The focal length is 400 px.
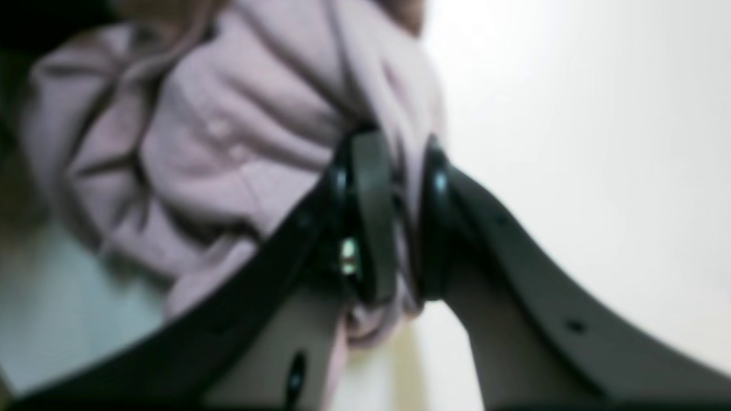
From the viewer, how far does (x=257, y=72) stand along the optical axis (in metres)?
0.115

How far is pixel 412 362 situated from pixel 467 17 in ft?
0.405

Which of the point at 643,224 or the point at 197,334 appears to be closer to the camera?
the point at 197,334

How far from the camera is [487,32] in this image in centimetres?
13.3

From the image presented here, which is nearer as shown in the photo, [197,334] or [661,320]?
[197,334]

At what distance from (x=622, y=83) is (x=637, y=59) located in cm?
1.0

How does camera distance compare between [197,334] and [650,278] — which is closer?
[197,334]

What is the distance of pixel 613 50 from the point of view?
13.2cm

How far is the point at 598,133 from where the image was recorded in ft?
0.445

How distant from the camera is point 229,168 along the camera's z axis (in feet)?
0.392

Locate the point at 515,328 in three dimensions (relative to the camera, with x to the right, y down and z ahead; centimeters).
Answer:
(2.4, 2.0, 6.2)

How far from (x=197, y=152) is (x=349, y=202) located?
0.051 meters

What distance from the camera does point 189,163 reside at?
0.119 metres

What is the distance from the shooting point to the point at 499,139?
0.137 m

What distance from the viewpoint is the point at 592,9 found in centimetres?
13.1

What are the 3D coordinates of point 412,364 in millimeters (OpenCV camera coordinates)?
(17, 57, 144)

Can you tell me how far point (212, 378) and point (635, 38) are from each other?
162mm

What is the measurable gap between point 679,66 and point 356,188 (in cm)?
13.0

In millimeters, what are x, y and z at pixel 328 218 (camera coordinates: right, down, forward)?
(-8, 3, 88)

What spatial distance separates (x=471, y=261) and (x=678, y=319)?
120 millimetres

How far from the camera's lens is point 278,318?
0.211 ft
